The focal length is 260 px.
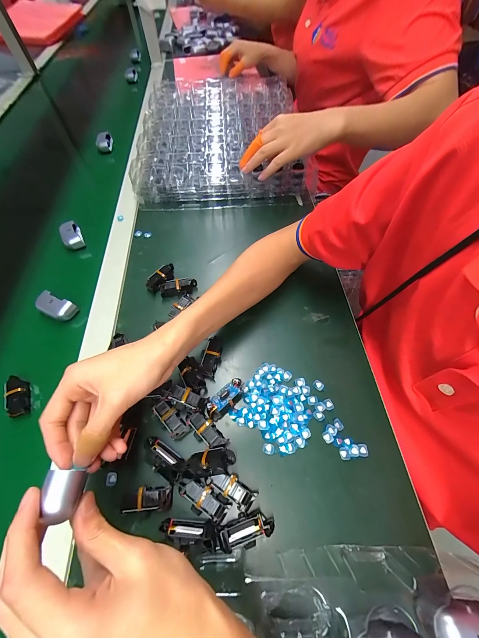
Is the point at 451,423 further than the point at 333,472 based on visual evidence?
No

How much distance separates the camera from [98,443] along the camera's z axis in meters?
0.215

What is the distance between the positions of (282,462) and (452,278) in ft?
0.790

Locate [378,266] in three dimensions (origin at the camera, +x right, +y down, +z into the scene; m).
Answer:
(0.159, -0.060, 0.292)

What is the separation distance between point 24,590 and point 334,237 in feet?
1.178

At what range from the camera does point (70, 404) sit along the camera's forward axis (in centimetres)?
22.6

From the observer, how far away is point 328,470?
0.909 feet

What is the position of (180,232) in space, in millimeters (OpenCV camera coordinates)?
(-111, -163, 481)

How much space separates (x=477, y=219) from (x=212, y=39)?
130.2cm

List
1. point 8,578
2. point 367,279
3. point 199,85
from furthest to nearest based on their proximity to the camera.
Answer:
point 199,85 > point 367,279 > point 8,578

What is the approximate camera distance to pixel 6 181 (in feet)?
2.914

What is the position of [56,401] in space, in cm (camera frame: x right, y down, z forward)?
(-15.8, 7.1, 21.9)

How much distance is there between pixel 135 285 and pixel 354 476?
39.4 cm

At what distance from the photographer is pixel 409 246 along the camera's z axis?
0.796 ft

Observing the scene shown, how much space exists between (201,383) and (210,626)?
0.636ft

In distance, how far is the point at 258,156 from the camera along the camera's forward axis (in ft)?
1.393

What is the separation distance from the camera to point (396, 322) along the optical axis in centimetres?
28.7

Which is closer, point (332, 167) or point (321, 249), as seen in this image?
point (321, 249)

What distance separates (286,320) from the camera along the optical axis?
0.376m

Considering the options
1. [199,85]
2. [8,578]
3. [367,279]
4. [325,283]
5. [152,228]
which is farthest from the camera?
[199,85]

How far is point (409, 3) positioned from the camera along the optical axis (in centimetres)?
41.9

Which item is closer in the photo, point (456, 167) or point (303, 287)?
point (456, 167)

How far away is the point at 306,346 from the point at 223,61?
866mm
